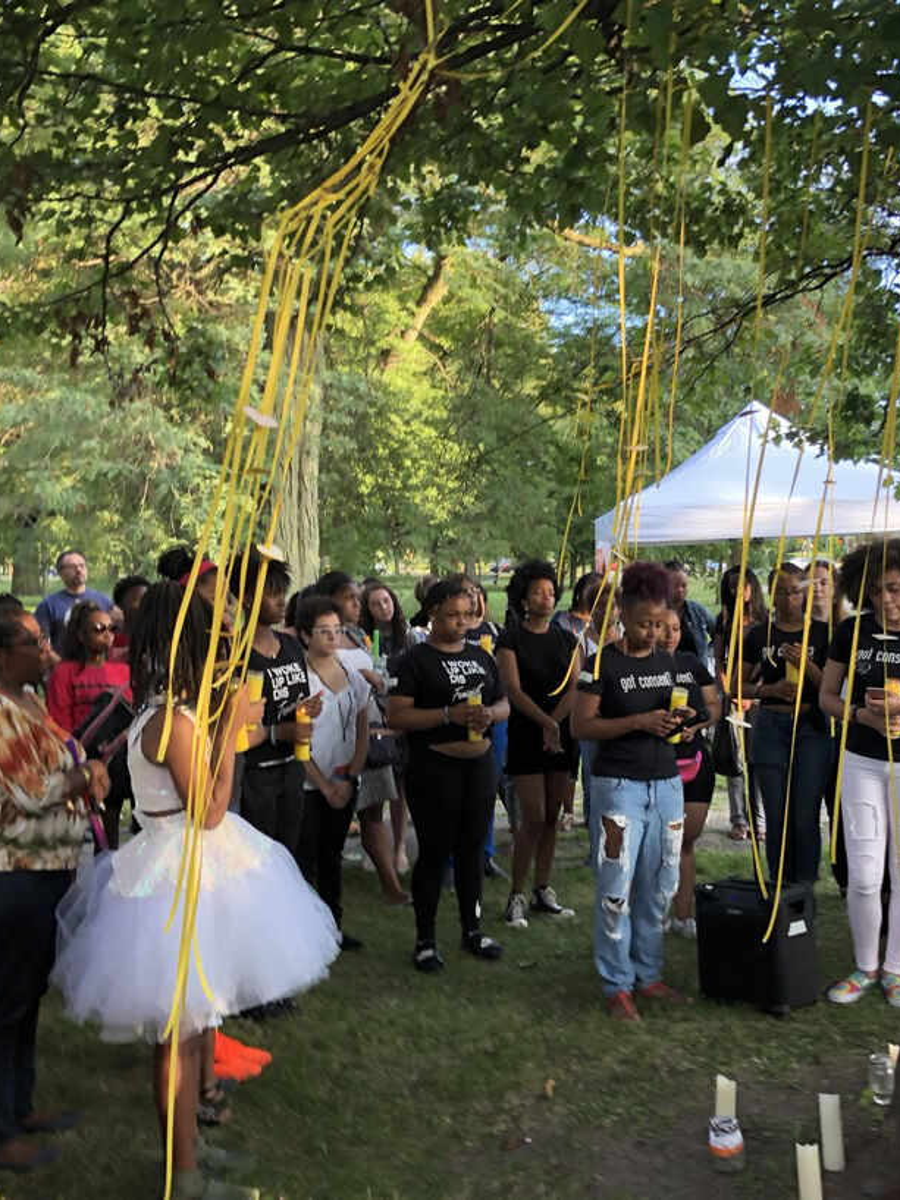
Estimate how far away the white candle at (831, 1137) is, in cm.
377.7
